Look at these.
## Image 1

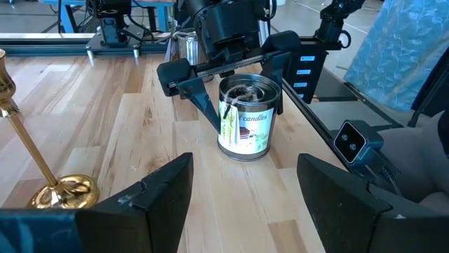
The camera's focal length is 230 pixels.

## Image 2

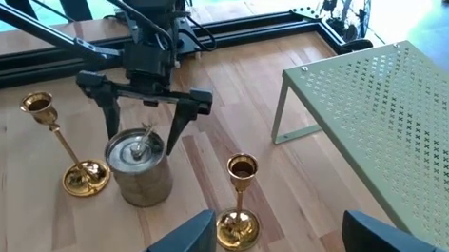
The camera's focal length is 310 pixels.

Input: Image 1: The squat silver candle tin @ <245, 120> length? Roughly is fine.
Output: 113 millimeters
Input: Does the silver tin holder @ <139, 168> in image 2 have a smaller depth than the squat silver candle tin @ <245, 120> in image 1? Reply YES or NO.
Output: NO
